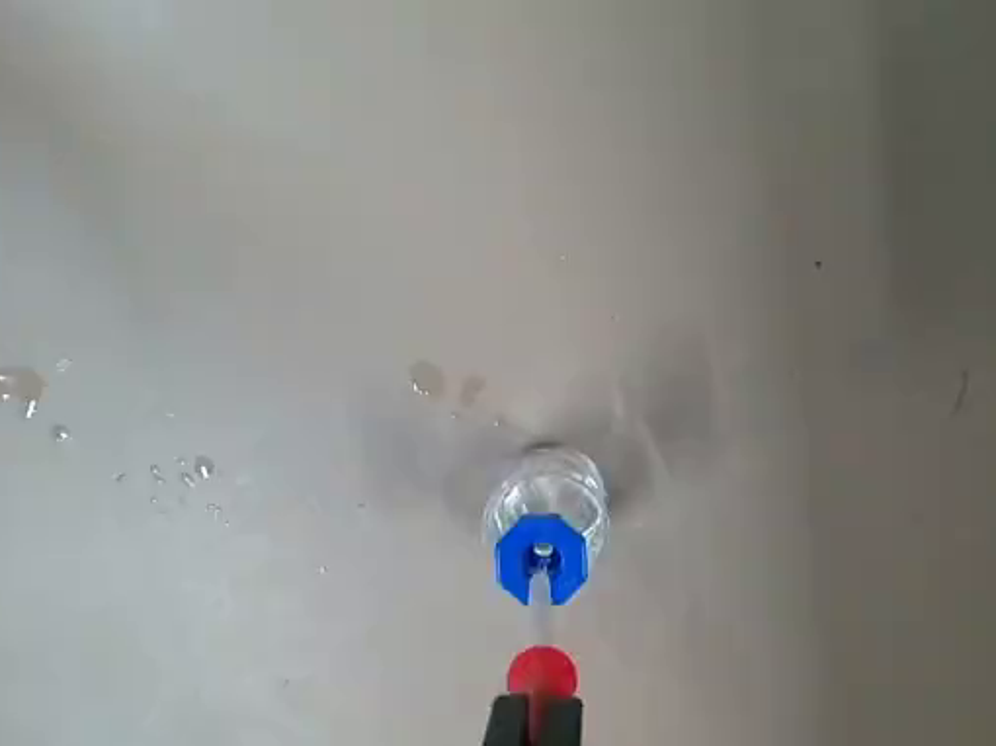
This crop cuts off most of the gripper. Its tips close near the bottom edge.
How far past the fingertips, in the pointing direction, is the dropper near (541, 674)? 1.0 centimetres along the approach axis.
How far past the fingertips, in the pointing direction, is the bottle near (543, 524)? 13.5 centimetres along the approach axis.
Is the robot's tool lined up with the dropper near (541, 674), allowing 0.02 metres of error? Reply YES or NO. YES
